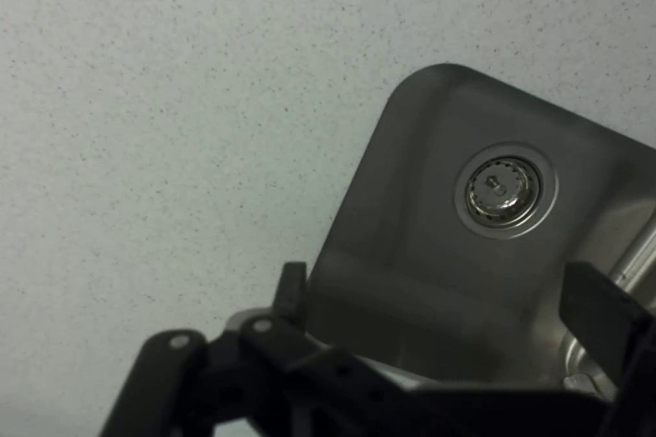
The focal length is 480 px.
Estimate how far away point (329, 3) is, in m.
0.318
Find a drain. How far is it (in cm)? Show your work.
Location: (503, 184)
Endpoints: (466, 192), (538, 192)
Size in the image = 538 − 466 = 72 px
Actual size ≈ 8.5 cm
Depth = focal length × actual size ÷ size in the image = 480 × 8.5 ÷ 72 = 56.7 cm
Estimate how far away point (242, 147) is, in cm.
35.7
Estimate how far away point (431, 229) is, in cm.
55.0
